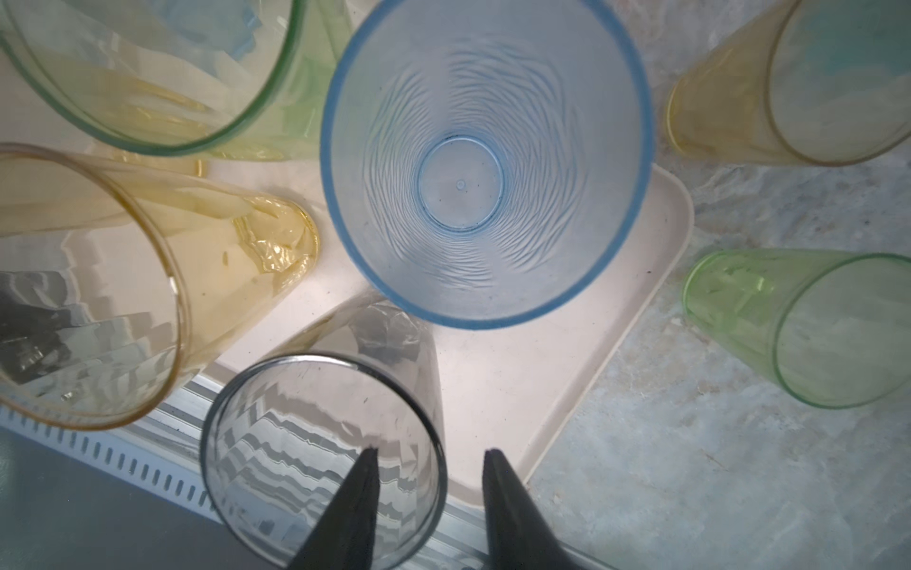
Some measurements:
Input: Left or right: which way must the jaws travel to line up with the blue tumbler near column 460, row 182?
Output: Right.
Input: In the gripper frame, how far must I translate up or down so I'm aligned with the blue tumbler near column 460, row 182?
Output: 5 centimetres up.
Input: Estimate how much forward motion is left before the fingertips draw level with the blue tumbler near column 460, row 182.
Output: 16 centimetres.
